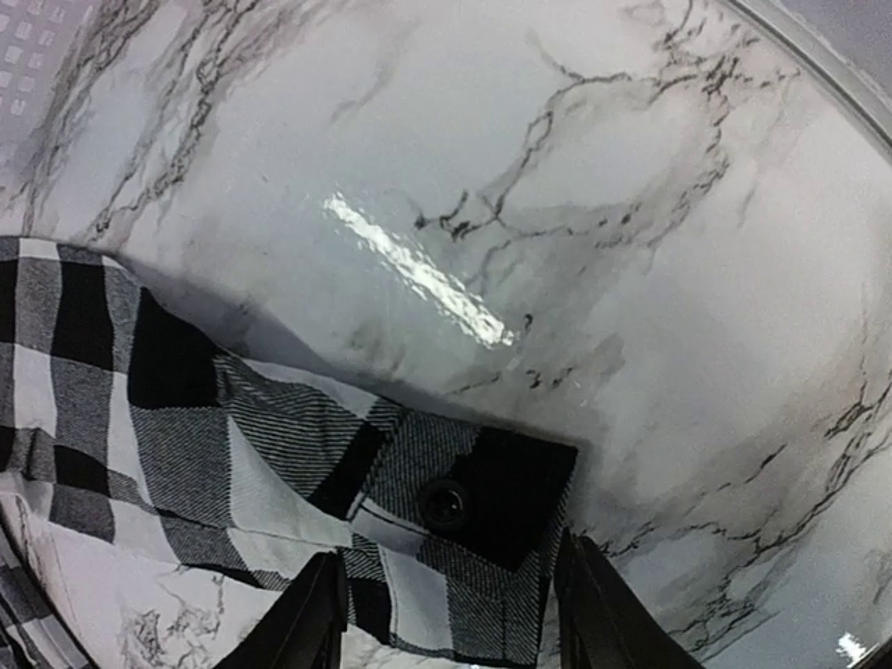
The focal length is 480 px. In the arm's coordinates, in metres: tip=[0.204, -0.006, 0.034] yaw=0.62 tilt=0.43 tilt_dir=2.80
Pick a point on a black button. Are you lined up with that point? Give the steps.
Black button: at (443, 502)
Spot straight below the gripper: (453, 543)
Gap right in the picture ≈ -0.002 m
Gap up in the picture ≈ 0.011 m
Picture right, in the arm's axes = (cos(yaw), sin(yaw)) = (cos(0.62), sin(0.62)) = (0.814, 0.581)
Picture up, in the arm's axes = (-sin(yaw), cos(yaw)) = (-0.581, 0.814)
Move = gap right * picture right + gap up * picture up = -0.002 * (0.814, 0.581) + 0.011 * (-0.581, 0.814) = (-0.008, 0.008) m
Goal = tip + move = (0.204, -0.006) + (-0.008, 0.008) = (0.196, 0.002) m
Length of the move = sqrt((-0.008)^2 + 0.008^2) = 0.011 m
Lined up (within 0.02 m)? 0.011 < 0.02, so yes
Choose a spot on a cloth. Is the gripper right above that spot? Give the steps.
Cloth: at (165, 446)
Spot straight below the gripper: (453, 543)
Gap right in the picture ≈ -0.091 m
Gap up in the picture ≈ 0.013 m
Picture right, in the arm's axes = (cos(yaw), sin(yaw)) = (cos(0.62), sin(0.62)) = (0.814, 0.581)
Picture up, in the arm's axes = (-sin(yaw), cos(yaw)) = (-0.581, 0.814)
Move = gap right * picture right + gap up * picture up = -0.091 * (0.814, 0.581) + 0.013 * (-0.581, 0.814) = (-0.082, -0.042) m
Goal = tip + move = (0.204, -0.006) + (-0.082, -0.042) = (0.122, -0.048) m
Length of the move = sqrt((-0.082)^2 + (-0.042)^2) = 0.092 m
Lined up (within 0.02 m)? 0.092 >= 0.02, so no
